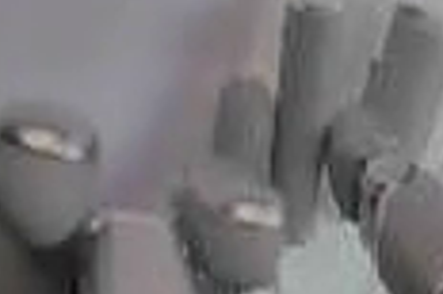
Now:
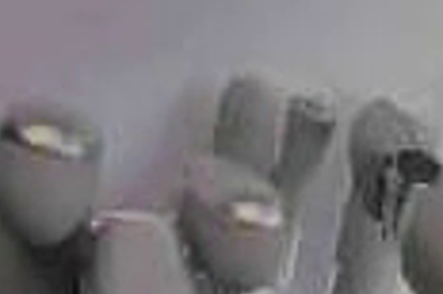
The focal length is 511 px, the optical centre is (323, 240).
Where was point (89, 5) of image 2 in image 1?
out of view
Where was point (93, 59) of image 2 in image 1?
out of view
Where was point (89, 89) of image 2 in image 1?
out of view
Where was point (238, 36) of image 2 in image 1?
out of view
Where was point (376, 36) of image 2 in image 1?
out of view
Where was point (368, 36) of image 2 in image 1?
out of view
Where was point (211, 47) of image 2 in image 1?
out of view
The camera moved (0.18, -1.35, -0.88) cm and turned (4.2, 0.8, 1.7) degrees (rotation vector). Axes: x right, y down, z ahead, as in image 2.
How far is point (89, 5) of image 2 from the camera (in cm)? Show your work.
Same point in image 1: out of view, so can't triangulate
Depth ~ 9.8 cm
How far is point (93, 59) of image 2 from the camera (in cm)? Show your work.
Same point in image 1: out of view, so can't triangulate
Depth ~ 10.3 cm
